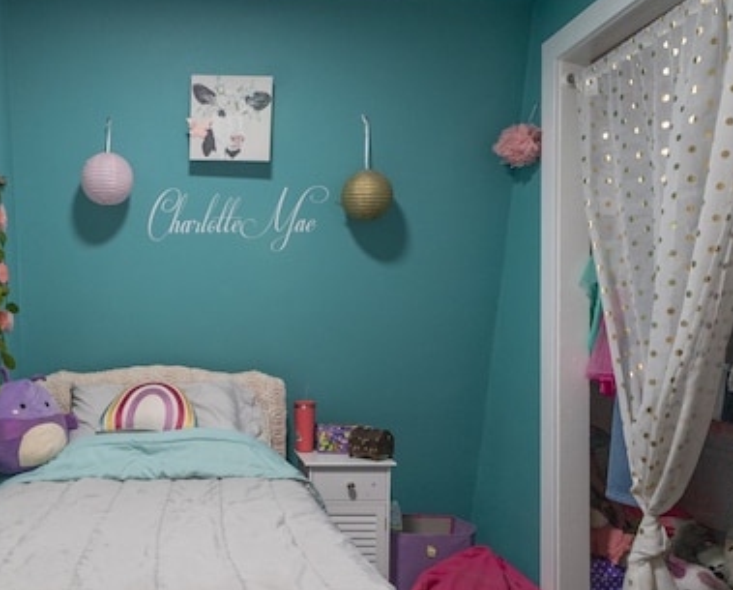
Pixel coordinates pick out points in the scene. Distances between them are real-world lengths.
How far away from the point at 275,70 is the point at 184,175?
559 mm

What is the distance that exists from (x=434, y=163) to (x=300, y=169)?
55 centimetres

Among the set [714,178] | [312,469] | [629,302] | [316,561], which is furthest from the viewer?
[312,469]

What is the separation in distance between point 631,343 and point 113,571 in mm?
1709

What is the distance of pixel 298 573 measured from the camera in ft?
6.06

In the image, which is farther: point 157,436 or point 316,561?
point 157,436

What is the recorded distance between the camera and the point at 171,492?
272 cm

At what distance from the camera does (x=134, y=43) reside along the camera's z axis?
378cm

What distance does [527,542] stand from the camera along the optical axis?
347cm

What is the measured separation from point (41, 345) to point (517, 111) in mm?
2161

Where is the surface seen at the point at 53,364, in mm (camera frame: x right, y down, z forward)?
(-1249, 281, 3719)

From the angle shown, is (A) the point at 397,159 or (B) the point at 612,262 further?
(A) the point at 397,159

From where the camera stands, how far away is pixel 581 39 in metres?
3.22

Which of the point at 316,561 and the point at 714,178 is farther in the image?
the point at 714,178

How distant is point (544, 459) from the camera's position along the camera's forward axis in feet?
11.0

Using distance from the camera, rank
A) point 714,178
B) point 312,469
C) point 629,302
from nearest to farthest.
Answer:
point 714,178, point 629,302, point 312,469

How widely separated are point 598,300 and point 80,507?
1862 mm

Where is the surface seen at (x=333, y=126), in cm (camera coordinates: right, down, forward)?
(-13, -69, 385)

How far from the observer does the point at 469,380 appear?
3.94 metres

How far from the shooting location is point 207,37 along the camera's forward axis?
3.79m

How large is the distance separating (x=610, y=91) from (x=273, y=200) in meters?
1.42

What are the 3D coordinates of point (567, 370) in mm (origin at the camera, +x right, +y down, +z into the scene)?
(727, 273, 3291)

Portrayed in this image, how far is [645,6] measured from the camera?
9.43ft
